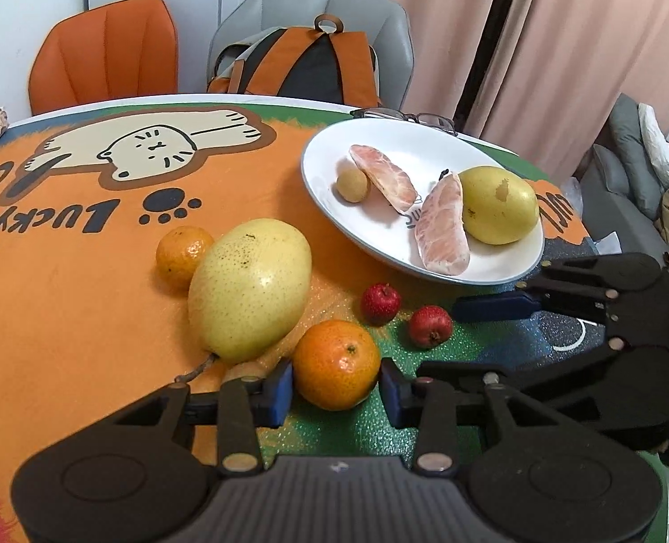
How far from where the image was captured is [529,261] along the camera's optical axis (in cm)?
21.2

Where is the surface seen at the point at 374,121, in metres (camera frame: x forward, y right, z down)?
(0.299, 0.038, -0.147)

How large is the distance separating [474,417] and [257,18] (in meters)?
0.85

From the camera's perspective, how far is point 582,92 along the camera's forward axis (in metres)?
1.16

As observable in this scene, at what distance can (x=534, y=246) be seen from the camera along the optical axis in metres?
0.23

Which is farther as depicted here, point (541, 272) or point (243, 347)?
point (541, 272)

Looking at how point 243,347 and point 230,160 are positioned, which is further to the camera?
point 230,160

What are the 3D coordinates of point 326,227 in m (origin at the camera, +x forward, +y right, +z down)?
(0.251, -0.006, -0.034)

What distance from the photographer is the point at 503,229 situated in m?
0.23

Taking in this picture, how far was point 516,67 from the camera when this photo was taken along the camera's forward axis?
1124 mm

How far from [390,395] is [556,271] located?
0.445 feet

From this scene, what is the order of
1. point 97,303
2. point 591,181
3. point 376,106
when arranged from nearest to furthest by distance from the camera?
point 97,303
point 376,106
point 591,181

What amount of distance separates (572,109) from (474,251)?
171.7cm

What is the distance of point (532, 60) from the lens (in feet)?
3.54

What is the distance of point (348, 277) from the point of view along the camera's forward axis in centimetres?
22.4

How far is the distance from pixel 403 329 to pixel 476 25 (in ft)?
4.83

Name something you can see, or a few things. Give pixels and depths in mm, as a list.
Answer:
- plate (342, 137): 278 mm
- mandarin (336, 363): 136 mm
- counter (73, 279): 186 mm

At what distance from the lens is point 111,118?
337 millimetres
